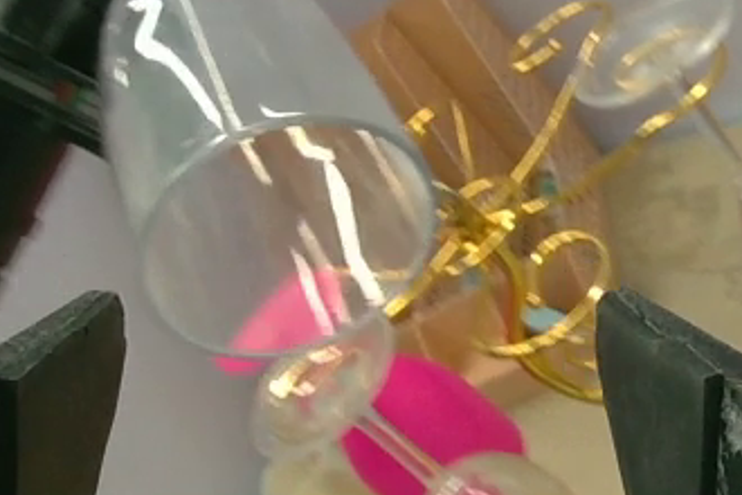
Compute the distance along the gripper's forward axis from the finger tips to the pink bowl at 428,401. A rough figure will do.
About 12 centimeters, forward only.
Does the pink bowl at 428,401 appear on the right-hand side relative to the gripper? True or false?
True
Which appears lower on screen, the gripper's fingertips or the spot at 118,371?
The spot at 118,371 is lower in the frame.
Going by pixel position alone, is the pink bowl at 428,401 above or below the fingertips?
The pink bowl at 428,401 appears below the fingertips in the picture.
